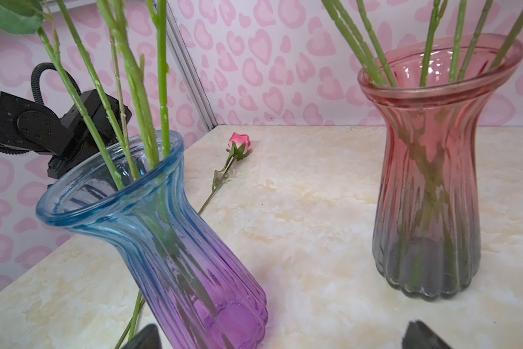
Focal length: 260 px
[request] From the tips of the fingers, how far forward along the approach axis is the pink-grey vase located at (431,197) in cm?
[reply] 12.8 cm along the approach axis.
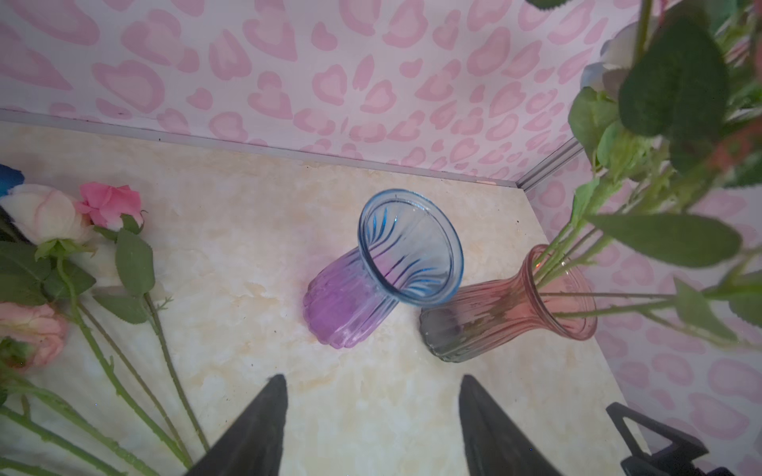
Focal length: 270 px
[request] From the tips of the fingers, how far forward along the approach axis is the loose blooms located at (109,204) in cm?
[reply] 21.6 cm along the approach axis.
